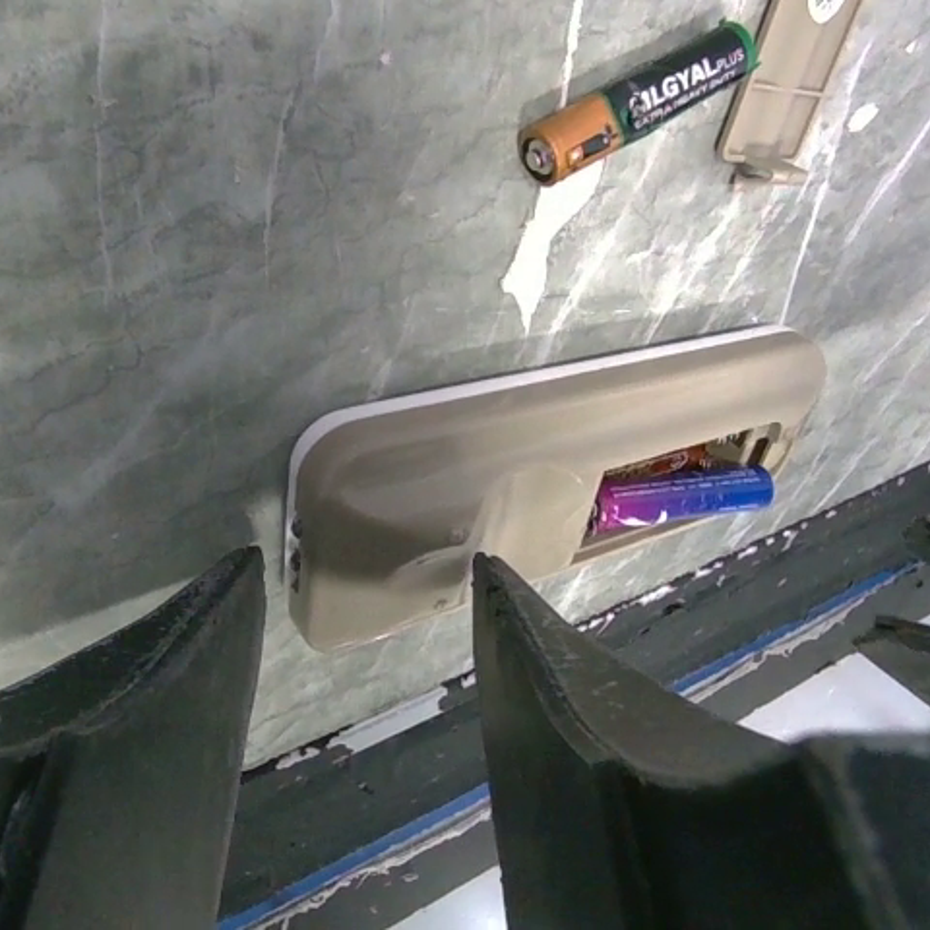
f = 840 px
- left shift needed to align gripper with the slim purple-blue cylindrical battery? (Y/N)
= N
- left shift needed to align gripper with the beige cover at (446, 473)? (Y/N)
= N
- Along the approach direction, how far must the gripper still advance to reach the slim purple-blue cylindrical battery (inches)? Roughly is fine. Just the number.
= 1
